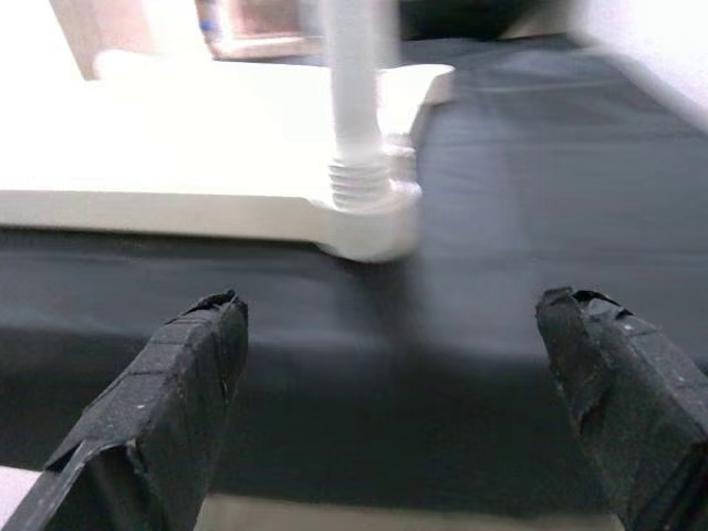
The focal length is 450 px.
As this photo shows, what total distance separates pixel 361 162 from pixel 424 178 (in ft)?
0.338

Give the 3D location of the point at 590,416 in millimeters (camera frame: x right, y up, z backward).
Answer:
(43, -29, -81)

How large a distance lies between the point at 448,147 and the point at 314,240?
182mm

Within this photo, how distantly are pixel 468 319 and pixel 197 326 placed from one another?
0.152 meters

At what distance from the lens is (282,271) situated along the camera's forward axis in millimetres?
255

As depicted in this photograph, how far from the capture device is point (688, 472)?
60mm

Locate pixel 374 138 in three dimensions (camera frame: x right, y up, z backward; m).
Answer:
(0.011, 0.068, -0.250)

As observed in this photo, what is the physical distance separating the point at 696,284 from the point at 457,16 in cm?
79.6

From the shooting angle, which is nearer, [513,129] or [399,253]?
[399,253]

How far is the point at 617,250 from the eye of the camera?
0.784 feet

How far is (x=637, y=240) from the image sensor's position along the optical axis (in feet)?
0.805

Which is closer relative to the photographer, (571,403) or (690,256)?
(571,403)

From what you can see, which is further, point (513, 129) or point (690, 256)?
point (513, 129)

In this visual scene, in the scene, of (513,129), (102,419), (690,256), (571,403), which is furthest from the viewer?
(513,129)

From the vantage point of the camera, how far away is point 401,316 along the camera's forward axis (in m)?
0.217

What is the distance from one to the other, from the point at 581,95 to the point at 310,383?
1.520 ft

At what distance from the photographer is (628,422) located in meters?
0.072

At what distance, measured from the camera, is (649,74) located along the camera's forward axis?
1.776ft

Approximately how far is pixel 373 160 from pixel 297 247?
70 millimetres

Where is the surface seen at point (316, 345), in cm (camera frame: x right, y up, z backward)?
(-1.8, -4.1, -21.3)

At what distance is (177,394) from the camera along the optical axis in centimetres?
6.8

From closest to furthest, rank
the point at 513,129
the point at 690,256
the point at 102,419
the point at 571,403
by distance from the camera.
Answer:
the point at 102,419, the point at 571,403, the point at 690,256, the point at 513,129

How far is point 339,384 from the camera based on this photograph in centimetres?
20.8
